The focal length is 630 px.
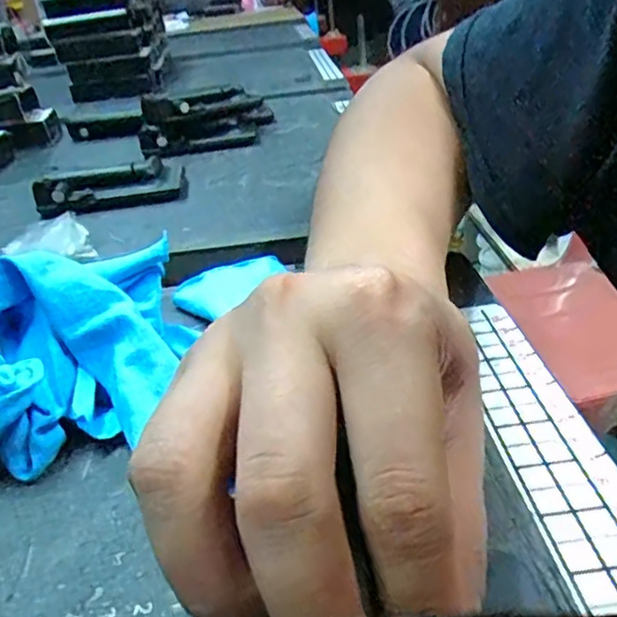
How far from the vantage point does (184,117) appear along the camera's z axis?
1.899 ft

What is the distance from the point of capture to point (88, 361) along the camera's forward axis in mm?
245

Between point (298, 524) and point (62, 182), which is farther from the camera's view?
point (62, 182)

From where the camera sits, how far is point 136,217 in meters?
0.446

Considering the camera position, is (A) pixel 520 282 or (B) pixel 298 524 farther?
(A) pixel 520 282

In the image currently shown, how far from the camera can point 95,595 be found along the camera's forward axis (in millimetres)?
177

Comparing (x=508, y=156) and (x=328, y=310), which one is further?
(x=508, y=156)

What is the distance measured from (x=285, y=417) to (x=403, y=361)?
0.029 m

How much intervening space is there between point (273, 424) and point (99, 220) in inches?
14.36

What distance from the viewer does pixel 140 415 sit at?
0.733ft

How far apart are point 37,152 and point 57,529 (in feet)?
1.780

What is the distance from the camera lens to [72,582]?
18.2 centimetres

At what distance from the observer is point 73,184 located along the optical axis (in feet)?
1.540

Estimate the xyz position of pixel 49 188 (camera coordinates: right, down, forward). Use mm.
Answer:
(-192, -89, 465)

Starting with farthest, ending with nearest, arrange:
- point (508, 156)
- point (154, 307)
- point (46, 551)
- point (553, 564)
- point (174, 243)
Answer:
point (174, 243)
point (508, 156)
point (154, 307)
point (46, 551)
point (553, 564)

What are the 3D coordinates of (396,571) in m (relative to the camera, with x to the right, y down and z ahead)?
(0.017, 0.052, 0.123)

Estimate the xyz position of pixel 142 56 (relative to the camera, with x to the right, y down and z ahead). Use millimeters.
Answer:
(-244, -372, 925)

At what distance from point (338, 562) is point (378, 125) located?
0.274 metres

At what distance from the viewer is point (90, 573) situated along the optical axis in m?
0.184

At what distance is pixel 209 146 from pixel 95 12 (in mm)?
459

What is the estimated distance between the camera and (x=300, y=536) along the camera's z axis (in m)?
0.114

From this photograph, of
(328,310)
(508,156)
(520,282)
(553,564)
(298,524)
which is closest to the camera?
(298,524)

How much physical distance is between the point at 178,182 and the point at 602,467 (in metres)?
0.381
